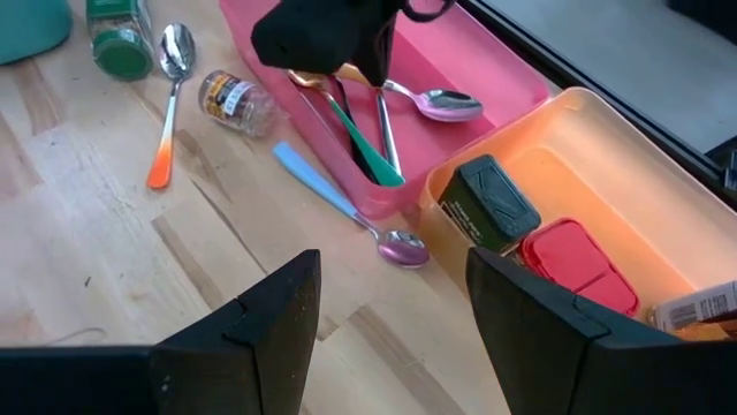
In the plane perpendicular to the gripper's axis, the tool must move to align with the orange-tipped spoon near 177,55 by 7.4 inches to the left and 2.5 inches up.
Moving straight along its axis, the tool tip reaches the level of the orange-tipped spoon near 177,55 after 10.9 inches.
